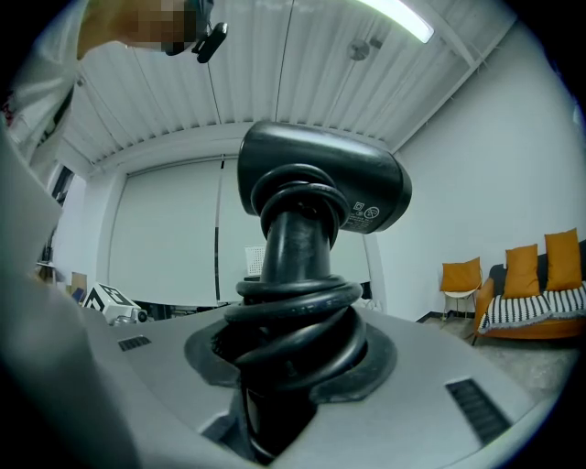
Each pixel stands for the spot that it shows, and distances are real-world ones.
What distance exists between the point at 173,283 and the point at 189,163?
5.258 ft

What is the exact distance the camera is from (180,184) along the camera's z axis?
149.6 centimetres

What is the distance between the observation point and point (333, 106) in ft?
4.551

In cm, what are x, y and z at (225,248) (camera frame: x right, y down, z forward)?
(-69.3, 18.4, 138.6)

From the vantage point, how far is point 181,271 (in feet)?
4.058

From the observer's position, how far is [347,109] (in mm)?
1420

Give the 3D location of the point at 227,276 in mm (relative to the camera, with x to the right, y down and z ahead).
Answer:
(-651, 462, 1314)

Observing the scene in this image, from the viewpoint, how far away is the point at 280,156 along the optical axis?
80 millimetres

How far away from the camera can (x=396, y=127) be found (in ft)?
5.306

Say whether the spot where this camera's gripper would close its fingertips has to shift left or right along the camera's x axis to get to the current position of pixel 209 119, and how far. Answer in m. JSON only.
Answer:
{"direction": "left", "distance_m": 1.064}

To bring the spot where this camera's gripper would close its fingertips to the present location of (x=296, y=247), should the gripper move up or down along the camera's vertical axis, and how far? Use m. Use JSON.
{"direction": "up", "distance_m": 0.045}

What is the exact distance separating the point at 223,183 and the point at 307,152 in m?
1.817

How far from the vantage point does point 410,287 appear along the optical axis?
1.357 meters

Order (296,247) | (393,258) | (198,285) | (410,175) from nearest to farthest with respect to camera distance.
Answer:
1. (296,247)
2. (198,285)
3. (393,258)
4. (410,175)

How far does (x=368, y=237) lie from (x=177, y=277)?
2.270m

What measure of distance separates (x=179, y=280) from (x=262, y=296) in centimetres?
172.0

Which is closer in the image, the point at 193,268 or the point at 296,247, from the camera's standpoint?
the point at 296,247

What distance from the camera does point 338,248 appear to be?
1568mm

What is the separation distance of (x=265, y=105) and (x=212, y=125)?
2.532ft

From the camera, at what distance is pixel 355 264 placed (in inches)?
60.88

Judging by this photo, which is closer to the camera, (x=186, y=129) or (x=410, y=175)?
(x=186, y=129)

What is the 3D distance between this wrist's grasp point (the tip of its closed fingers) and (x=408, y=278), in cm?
204.5

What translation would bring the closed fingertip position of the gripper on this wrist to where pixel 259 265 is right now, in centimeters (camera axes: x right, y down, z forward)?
(-21.3, 18.6, 84.2)

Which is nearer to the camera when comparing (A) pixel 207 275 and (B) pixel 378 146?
(A) pixel 207 275

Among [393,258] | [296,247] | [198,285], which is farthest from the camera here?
[393,258]

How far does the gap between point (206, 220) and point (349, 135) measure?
2355 millimetres

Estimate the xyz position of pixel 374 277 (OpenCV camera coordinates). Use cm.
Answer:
(100.7, 54.7, 145.6)
